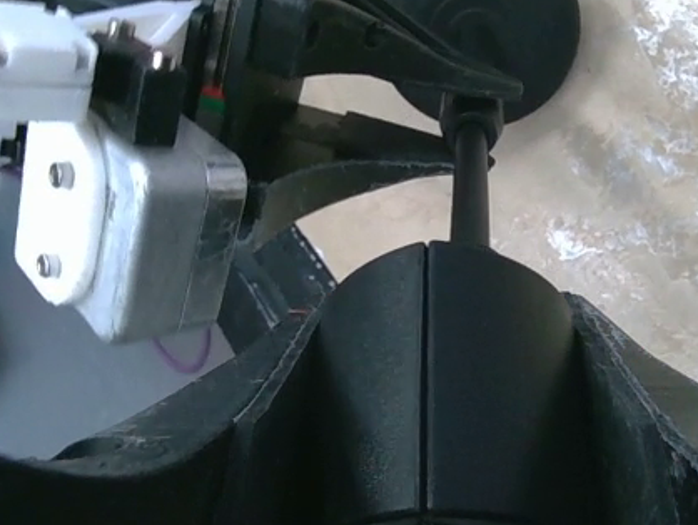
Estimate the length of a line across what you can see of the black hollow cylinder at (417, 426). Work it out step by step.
Actual size: about 4.0 cm
Edge pixels: (313, 426), (588, 426)
Apparent size = 588 - 313 = 275 px
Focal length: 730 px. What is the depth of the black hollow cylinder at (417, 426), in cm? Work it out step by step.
Depth = focal length * actual size / apparent size = 730 * 4.0 / 275 = 10.6 cm
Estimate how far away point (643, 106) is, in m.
0.39
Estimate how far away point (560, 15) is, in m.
0.36
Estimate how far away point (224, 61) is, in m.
0.19
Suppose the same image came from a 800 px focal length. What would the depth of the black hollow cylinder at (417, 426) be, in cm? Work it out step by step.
Depth = focal length * actual size / apparent size = 800 * 4.0 / 275 = 11.6 cm
